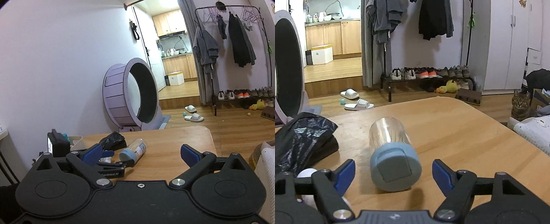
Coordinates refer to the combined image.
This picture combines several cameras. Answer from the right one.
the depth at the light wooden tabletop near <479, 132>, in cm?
The light wooden tabletop near <479, 132> has a depth from the camera of 28 cm.
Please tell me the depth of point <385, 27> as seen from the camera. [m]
Point <385, 27> sits 1.40 m from the camera.
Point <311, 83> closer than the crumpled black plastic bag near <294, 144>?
No
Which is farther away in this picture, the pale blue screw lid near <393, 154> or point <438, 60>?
Checking the pale blue screw lid near <393, 154> against point <438, 60>, the farther from the camera turns out to be point <438, 60>.
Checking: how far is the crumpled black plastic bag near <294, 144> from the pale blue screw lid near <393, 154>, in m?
The pale blue screw lid near <393, 154> lies at a distance from the crumpled black plastic bag near <294, 144> of about 0.11 m.
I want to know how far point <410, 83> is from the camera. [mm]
Measured from the camera, point <410, 83> is 1977 mm away.
